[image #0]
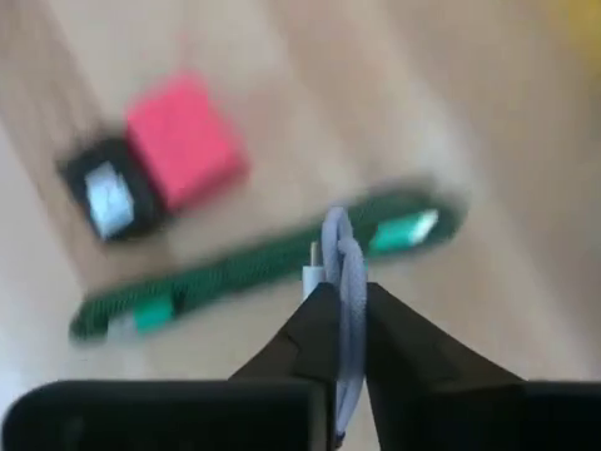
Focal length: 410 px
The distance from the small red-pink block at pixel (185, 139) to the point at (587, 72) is 16.5 cm.
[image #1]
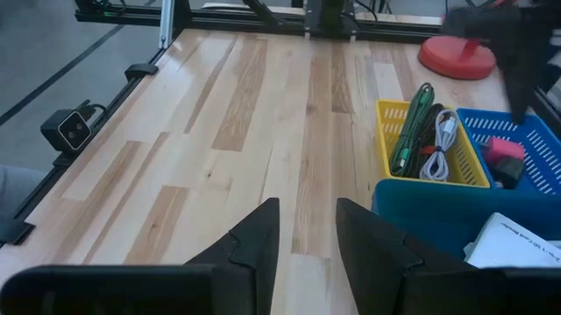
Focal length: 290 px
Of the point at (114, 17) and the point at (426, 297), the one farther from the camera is the point at (114, 17).
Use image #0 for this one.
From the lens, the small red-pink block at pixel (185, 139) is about 14.8 cm away.
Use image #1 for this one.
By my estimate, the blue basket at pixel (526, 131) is 40.4 cm from the camera.
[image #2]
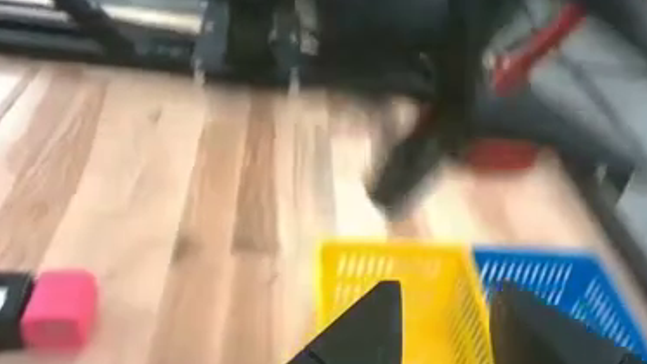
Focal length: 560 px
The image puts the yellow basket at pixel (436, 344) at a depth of 40.2 cm.
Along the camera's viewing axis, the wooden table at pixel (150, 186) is 51.4 cm out.
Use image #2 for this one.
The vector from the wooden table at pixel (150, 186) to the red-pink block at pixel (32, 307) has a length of 17.4 cm.
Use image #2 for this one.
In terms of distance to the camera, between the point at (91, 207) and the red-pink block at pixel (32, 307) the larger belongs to the point at (91, 207).
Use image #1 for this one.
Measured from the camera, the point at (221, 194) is 36.5 cm away.
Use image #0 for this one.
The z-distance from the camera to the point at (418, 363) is 6.4 cm.
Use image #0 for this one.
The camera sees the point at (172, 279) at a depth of 17.7 cm.
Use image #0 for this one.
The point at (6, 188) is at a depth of 18.9 cm.
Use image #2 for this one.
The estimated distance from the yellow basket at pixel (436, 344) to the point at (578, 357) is 35.0 cm.
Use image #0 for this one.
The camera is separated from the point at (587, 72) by 16.7 cm.
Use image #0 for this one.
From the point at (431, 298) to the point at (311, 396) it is 14.4 cm.
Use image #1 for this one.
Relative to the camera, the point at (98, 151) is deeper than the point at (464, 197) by 10.3 cm.
